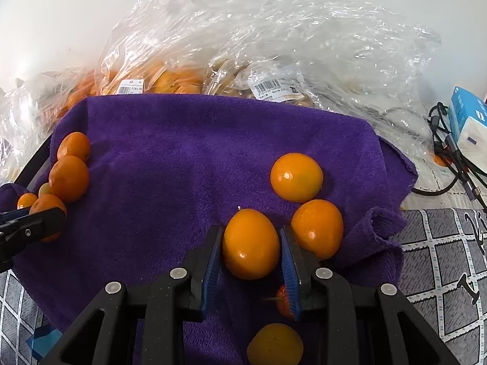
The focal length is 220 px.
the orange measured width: 1.1 inches
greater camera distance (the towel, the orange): The towel
